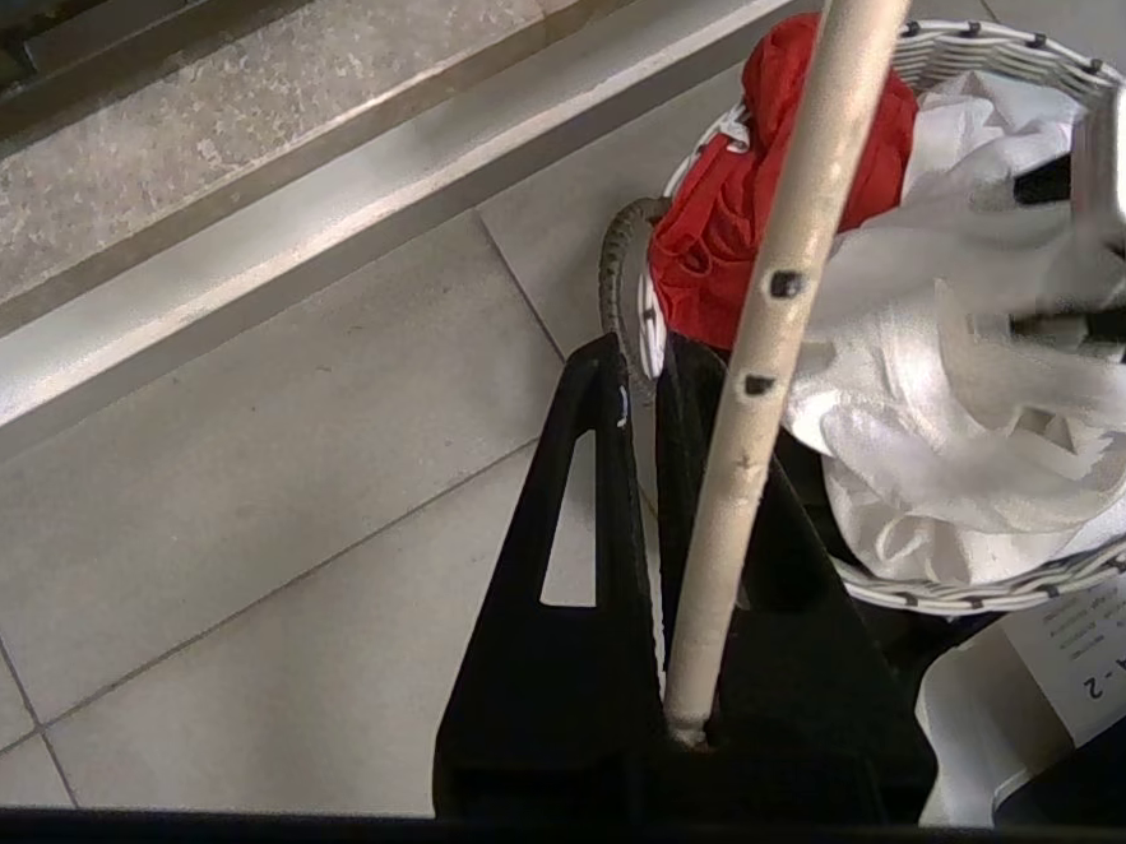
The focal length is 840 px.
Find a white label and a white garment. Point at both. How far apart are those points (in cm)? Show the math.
White label: pixel (1102, 650), depth ≈ 54.8 cm
White garment: pixel (988, 434), depth ≈ 40.4 cm
Offset in the image plane ≈ 21.4 cm
Depth offset = 54.8 - 40.4 = 14.4 cm
Straight-line distance = √(offset in the image plane² + depth offset²) = √(21.4² + 14.4²) = 25.8 cm
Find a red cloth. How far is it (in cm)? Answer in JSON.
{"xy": [710, 230], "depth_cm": 49.7}
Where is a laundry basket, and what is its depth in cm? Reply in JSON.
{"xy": [943, 49], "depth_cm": 52.7}
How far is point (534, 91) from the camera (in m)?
0.730
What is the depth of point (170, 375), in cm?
81.5
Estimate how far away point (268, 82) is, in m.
0.571
